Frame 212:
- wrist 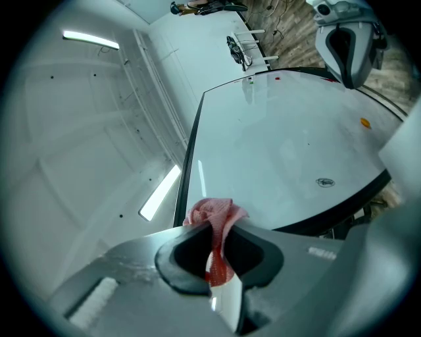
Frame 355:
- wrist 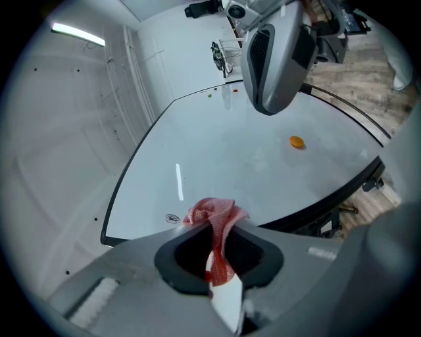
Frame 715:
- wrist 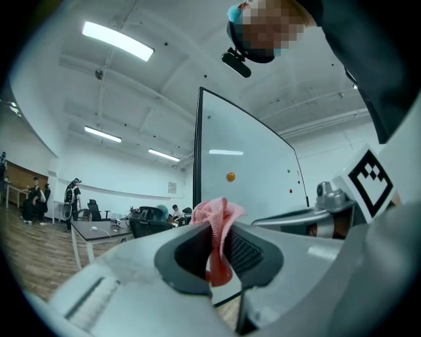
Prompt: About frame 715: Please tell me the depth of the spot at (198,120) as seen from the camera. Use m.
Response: Estimated at 0.342 m.

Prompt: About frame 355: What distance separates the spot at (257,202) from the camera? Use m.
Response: It's roughly 0.120 m from the lens.

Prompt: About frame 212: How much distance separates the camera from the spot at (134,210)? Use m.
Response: Maybe 1.585 m.

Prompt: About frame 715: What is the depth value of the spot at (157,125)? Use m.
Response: I'd say 2.758 m.

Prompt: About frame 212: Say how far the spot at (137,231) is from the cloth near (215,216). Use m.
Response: 2.305 m

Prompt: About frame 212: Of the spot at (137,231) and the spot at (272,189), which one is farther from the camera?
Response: That would be the spot at (137,231).

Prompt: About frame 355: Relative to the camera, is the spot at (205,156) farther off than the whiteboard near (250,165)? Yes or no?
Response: yes

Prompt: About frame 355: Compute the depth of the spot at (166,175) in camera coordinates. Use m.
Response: Roughly 0.196 m from the viewpoint.

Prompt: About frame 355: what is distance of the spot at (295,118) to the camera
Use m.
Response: Depth: 0.215 m.

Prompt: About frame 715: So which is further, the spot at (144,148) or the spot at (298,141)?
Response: It's the spot at (144,148).

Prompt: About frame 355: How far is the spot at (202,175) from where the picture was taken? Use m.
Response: Maybe 0.171 m.

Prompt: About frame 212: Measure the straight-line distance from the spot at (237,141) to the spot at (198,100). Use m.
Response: I'd say 2.806 m.

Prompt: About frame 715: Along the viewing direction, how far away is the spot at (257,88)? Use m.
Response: 1.952 m from the camera.

